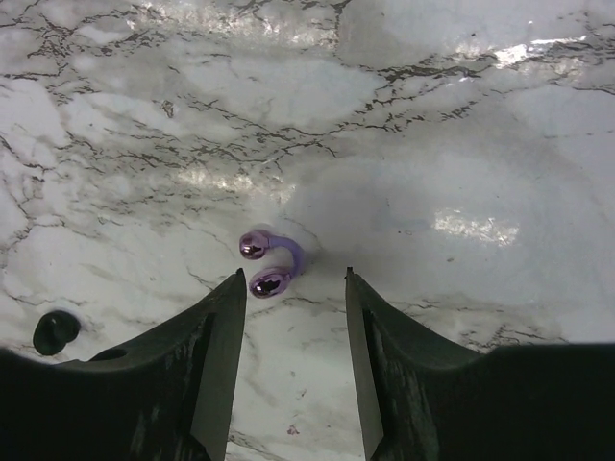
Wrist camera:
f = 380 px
<question>Depth to the spot at [561, 198], please. Answer in cm. Just the number.</question>
<answer>13.9</answer>
<question>quick q: the spot at [205, 197] farther from cam than the spot at [449, 184]? Answer yes or no.</question>
<answer>Yes</answer>
<question>Compared with the spot at [409, 433], is the spot at [409, 116] closer to the camera? Answer yes or no.</question>
<answer>No</answer>
<question>please estimate depth for the spot at [422, 74]
Answer in cm. Just the number.</question>
<answer>13.3</answer>
<question>Give me the depth of the spot at [359, 43]. Answer in cm. Just the number.</question>
<answer>13.3</answer>
<question>Estimate the distance that separates the spot at [422, 74] and the spot at [409, 433]. Answer in cm. Just the number.</question>
<answer>11.6</answer>
